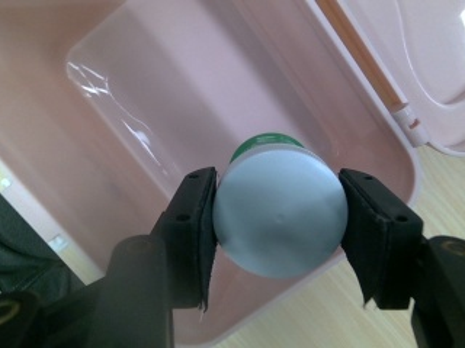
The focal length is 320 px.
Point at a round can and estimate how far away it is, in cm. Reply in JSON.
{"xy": [276, 213], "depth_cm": 8.8}
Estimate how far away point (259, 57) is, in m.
0.255
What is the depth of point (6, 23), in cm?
18.8
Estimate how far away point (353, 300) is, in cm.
30.1
